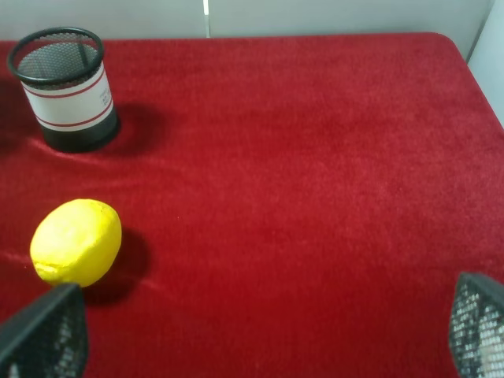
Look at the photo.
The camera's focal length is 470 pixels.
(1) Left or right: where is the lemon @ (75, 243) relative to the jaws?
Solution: left
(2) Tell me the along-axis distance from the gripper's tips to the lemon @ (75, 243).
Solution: 22.8 centimetres
